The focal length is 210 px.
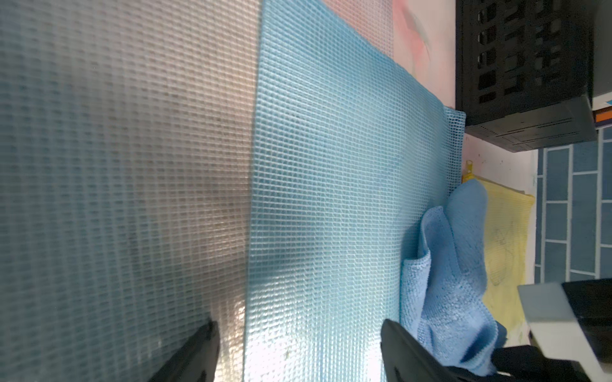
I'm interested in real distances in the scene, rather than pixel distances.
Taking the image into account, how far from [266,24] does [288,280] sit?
0.403 feet

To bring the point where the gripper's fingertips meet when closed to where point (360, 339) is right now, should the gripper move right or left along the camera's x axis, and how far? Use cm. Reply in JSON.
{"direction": "right", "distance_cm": 4.2}

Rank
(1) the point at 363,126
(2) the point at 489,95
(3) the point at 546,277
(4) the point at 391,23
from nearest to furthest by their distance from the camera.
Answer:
1. (1) the point at 363,126
2. (4) the point at 391,23
3. (2) the point at 489,95
4. (3) the point at 546,277

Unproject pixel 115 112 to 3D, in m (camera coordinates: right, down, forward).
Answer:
(-0.065, -0.029, 0.075)

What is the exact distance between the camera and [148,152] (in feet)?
0.264

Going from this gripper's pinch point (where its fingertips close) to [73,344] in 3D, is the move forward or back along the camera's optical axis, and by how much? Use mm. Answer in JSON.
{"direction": "back", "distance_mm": 25}

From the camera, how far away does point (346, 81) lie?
0.448 ft

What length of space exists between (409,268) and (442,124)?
146mm

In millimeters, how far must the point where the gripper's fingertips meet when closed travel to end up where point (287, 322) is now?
25

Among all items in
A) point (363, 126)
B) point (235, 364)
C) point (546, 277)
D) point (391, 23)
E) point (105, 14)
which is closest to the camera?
point (105, 14)

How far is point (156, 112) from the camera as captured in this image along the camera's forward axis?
0.268 feet

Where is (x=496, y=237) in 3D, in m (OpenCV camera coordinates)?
(0.295, 0.051, 0.322)

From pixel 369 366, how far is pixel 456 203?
0.151m

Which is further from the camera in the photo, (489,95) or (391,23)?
(489,95)

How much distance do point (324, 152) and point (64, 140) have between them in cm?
10.7

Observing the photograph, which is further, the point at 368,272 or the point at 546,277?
the point at 546,277

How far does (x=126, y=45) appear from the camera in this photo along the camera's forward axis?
7.6 centimetres

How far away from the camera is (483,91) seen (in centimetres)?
22.5

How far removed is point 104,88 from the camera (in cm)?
7.3

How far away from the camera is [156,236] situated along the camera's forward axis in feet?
0.272

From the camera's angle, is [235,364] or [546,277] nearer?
[235,364]

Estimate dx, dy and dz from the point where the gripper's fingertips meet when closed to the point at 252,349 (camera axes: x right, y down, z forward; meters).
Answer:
(-0.024, 0.018, 0.010)

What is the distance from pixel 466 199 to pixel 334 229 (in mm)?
147

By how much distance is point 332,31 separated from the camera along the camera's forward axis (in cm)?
13.0

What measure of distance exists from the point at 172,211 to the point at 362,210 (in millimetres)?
112

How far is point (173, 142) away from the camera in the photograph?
85mm

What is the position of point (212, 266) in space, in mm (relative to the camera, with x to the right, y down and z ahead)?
(-39, 27, 94)
